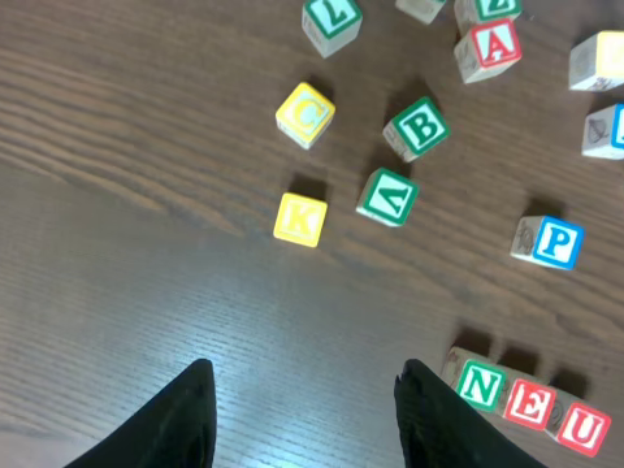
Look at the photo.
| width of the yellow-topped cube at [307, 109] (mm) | 32 |
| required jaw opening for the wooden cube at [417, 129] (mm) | 37 |
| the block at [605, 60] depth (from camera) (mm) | 282 |
